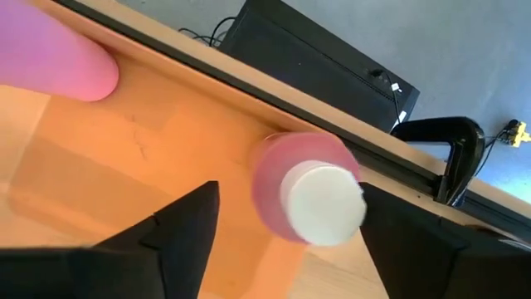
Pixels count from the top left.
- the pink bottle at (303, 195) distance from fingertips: 1.9 centimeters
